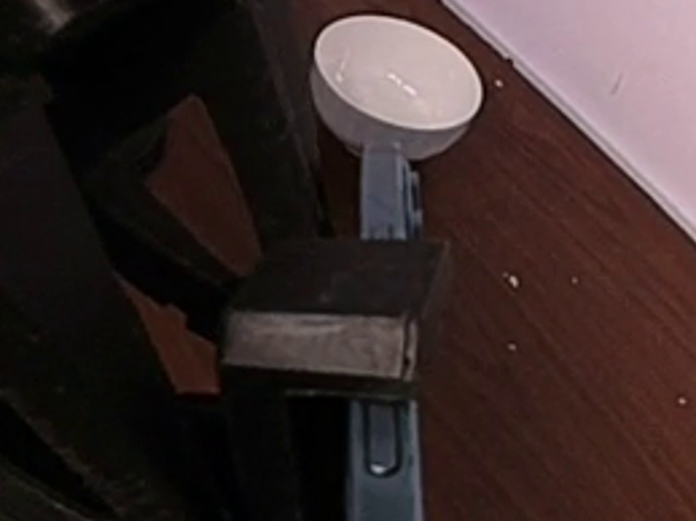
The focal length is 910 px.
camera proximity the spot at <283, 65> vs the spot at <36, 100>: spot at <36, 100>
